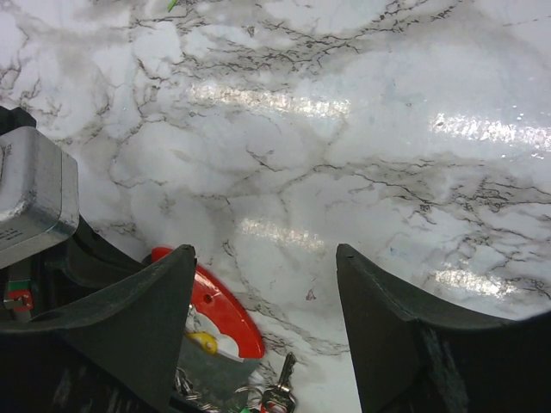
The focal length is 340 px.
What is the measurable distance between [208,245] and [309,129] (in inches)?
4.52

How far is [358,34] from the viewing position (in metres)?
0.201

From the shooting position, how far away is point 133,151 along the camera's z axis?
0.880 ft

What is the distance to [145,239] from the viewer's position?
0.277m

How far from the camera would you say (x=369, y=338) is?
9.5 cm

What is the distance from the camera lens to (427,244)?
206 mm

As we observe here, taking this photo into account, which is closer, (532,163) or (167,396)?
(167,396)

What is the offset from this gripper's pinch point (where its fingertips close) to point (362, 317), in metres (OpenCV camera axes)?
(0.032, 0.014, -0.047)

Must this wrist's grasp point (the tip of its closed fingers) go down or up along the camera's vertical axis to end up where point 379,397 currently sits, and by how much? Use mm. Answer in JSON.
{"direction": "down", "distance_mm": 30}

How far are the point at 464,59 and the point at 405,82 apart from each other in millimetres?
32

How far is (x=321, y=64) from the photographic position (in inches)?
8.31

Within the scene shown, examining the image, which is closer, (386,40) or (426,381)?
(426,381)

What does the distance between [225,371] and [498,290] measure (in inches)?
8.03

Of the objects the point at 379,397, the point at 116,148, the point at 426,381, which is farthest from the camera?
the point at 116,148

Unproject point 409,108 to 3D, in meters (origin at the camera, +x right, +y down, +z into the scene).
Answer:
(0.078, -0.059, 0.198)

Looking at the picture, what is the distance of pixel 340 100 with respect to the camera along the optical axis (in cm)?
21.0

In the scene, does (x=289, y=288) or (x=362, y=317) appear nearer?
(x=362, y=317)

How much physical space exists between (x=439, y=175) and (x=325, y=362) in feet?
0.490

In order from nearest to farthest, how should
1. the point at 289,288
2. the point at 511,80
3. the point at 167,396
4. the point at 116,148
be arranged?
the point at 167,396, the point at 511,80, the point at 289,288, the point at 116,148

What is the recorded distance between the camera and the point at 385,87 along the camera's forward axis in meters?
0.201

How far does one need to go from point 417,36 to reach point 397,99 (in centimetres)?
3.6

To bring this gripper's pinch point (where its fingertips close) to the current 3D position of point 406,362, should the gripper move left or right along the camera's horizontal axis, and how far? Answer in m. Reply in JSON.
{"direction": "right", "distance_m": 0.032}

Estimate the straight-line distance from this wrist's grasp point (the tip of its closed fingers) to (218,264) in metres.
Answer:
0.118

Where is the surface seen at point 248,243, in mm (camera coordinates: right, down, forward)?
(-21, 26, 247)

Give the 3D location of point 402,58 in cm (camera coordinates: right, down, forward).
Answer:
(7.3, -8.8, 19.5)

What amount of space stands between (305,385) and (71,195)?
0.676 feet

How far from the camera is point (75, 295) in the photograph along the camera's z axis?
0.636 feet
